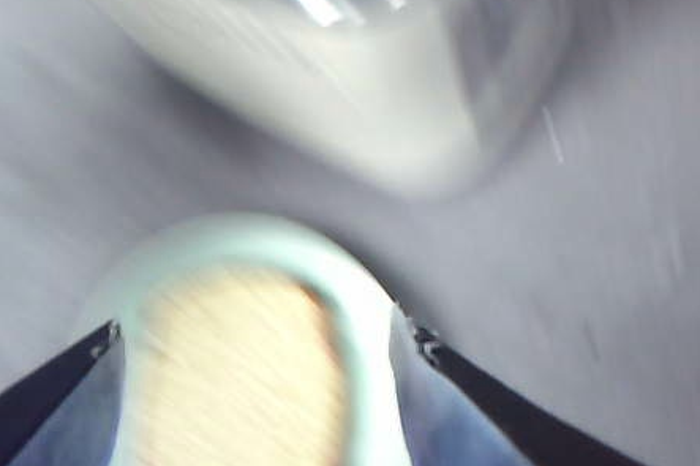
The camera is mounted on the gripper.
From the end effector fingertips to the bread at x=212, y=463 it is 1.8in.
